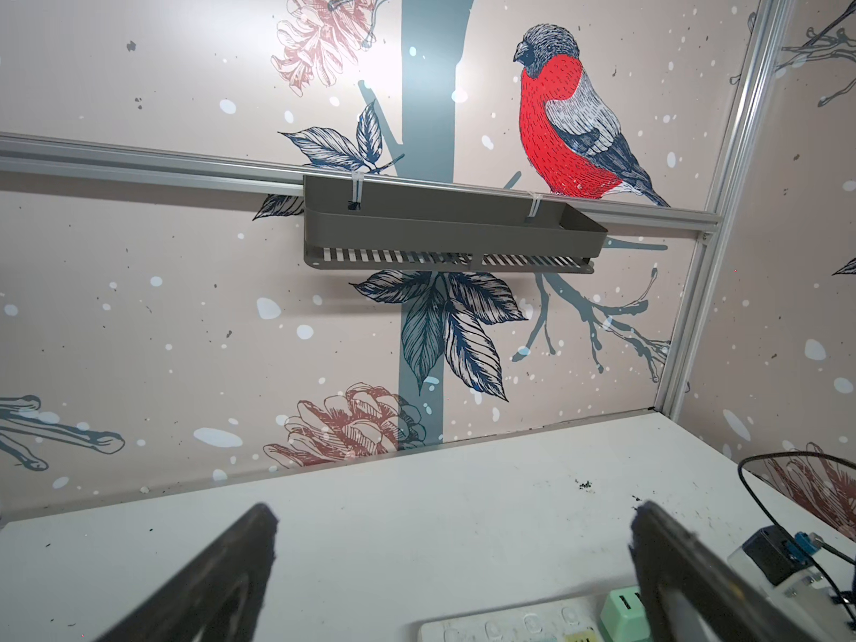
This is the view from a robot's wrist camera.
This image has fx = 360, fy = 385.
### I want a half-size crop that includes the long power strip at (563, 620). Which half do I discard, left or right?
Left

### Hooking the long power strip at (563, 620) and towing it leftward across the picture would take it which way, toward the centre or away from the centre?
Toward the centre

